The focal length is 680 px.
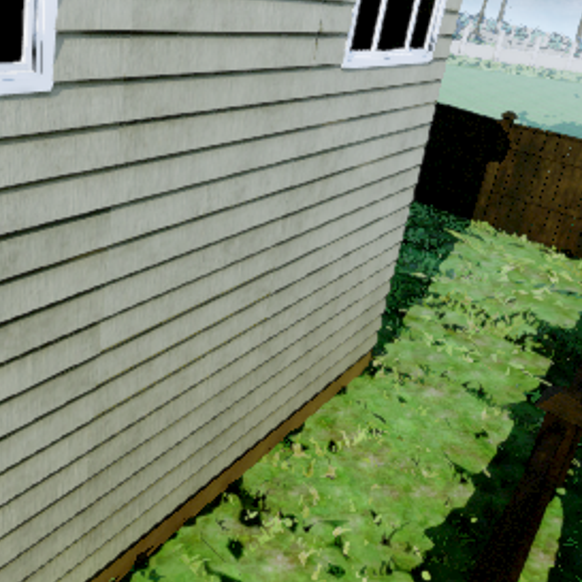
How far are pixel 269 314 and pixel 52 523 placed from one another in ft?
8.04

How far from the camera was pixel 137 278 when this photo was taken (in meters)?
4.35

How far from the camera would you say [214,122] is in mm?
4367

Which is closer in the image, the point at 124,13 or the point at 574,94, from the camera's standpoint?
the point at 124,13

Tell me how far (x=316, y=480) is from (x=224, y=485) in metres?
0.98

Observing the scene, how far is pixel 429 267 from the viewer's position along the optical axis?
12518 millimetres

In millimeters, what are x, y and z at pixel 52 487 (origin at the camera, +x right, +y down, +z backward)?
(-1542, 1217, -4466)

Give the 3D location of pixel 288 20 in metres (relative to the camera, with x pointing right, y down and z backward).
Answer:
(-0.02, -1.93, -4.61)

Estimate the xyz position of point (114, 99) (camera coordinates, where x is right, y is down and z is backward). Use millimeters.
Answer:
(-965, -1052, -3529)

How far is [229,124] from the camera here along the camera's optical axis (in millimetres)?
4513

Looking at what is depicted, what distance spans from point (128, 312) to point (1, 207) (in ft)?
4.50

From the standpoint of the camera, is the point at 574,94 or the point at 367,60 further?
the point at 574,94

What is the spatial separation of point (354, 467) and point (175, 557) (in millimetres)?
2238

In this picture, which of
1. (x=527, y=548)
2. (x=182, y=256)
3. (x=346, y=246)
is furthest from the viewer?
(x=346, y=246)

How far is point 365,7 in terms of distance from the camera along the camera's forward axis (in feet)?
18.3

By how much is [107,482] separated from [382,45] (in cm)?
437

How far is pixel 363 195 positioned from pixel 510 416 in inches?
147

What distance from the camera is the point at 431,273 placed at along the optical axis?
1256cm

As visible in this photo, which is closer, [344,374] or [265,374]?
[265,374]

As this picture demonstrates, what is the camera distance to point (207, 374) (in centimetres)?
562

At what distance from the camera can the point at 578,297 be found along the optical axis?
12.8 m

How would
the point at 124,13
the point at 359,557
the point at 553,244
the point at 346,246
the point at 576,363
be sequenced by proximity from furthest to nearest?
1. the point at 553,244
2. the point at 576,363
3. the point at 346,246
4. the point at 359,557
5. the point at 124,13

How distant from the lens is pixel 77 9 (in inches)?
121
